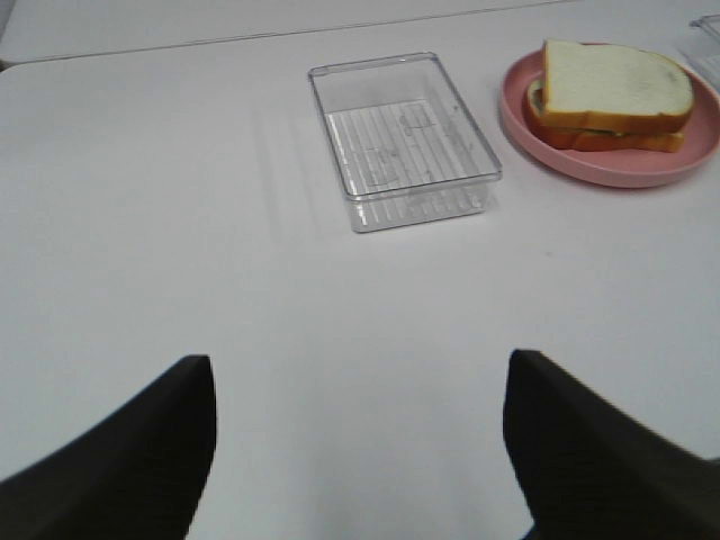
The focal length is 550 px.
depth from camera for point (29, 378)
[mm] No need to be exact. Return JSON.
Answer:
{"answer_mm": 387}
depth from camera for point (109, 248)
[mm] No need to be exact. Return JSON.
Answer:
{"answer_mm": 465}
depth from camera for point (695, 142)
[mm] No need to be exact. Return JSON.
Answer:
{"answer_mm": 530}
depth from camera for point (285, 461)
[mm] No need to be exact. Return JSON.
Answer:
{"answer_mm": 350}
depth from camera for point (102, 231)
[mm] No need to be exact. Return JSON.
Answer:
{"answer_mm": 477}
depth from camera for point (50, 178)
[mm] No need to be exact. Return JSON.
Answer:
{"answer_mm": 520}
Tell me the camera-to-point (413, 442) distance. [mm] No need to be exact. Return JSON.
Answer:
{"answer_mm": 357}
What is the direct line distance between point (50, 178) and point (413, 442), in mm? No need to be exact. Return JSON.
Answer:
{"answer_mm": 406}
